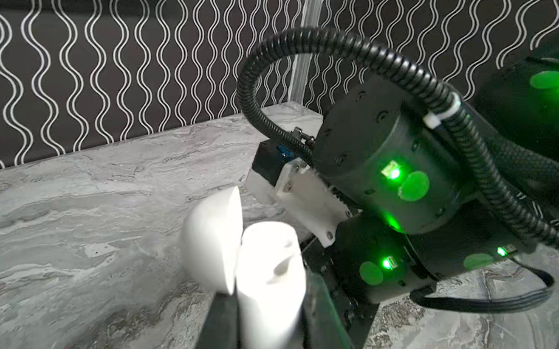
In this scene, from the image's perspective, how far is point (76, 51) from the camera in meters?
0.45

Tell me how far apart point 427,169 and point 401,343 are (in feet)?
0.89

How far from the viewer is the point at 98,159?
19.25 inches

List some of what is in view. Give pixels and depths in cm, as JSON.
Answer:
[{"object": "white case", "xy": [273, 279], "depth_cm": 8.4}]

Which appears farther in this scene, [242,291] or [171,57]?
[171,57]

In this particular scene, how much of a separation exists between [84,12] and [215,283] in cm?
54.4

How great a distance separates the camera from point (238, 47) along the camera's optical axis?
27.30 inches

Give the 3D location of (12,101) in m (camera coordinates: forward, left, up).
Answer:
(0.427, 0.417, 0.107)

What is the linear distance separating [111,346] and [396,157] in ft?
0.98

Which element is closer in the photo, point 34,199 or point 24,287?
point 24,287

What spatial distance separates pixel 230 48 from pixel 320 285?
0.69 metres

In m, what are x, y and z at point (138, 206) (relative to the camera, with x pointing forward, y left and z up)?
(0.422, 0.206, -0.039)

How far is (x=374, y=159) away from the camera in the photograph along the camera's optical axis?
128 mm

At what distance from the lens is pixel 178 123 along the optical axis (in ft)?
2.18

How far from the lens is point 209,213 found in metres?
0.09

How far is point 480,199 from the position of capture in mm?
146

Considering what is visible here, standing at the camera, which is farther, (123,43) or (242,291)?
(123,43)

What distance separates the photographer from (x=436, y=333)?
1.166 feet
